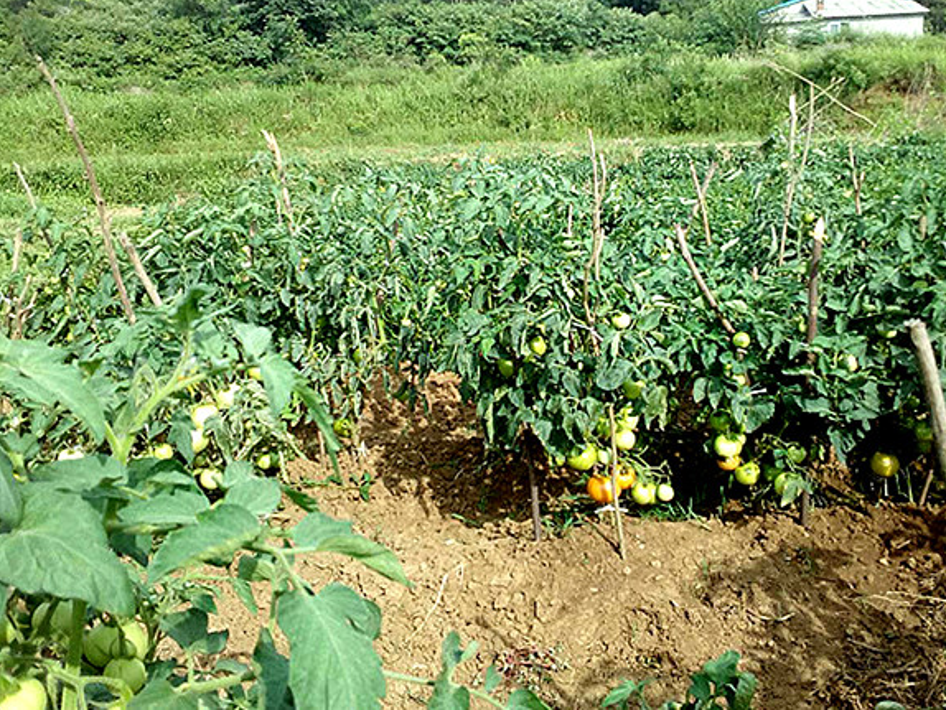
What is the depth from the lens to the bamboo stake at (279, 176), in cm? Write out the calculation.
Edge pixels: (270, 131), (291, 234)
Actual size parallel to the image plane ≈ 38.2 cm
Size in pixels = √((291 − 270)² + (234 − 131)²) = 105 px
Focal length ≈ 860 px
Depth = focal length × actual size / size in pixels = 860 × 38.2 / 105 = 312.9 cm
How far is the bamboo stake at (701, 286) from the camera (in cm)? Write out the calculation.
Edge pixels: (674, 227), (730, 336)
Actual size parallel to the image plane ≈ 34.3 cm
Size in pixels = √((730 − 674)² + (336 − 227)²) = 123 px
Depth = focal length × actual size / size in pixels = 860 × 34.3 / 123 = 239.8 cm
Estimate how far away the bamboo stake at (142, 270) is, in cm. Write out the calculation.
Edge pixels: (120, 232), (160, 306)
Actual size parallel to the image plane ≈ 23.3 cm
Size in pixels = √((160 − 120)² + (306 − 232)²) = 84 px
Depth = focal length × actual size / size in pixels = 860 × 23.3 / 84 = 238.5 cm
